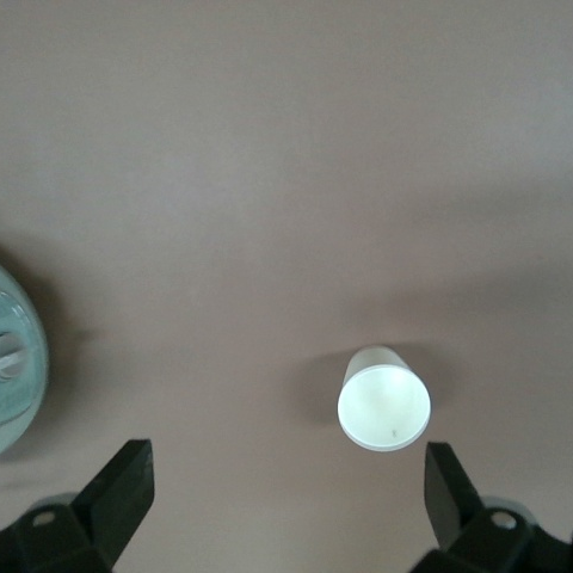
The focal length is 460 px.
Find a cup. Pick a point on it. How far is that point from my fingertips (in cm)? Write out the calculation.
Where the fingertips would meet: pixel (288, 466), depth: about 16.4 cm
Cup: pixel (383, 402), depth: about 40.2 cm
Ahead = object depth - fingertip depth = 40.2 - 16.4 = 23.8 cm
Right of the fingertips: about 6.8 cm
Down from the fingertips: about 3.4 cm
Total distance = sqrt(ahead^2 + right^2 + down^2) = sqrt(23.8^2 + 6.8^2 + 3.4^2) = 25.0 cm
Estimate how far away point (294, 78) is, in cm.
41.7
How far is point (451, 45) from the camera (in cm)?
40.7
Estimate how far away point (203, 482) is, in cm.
50.7
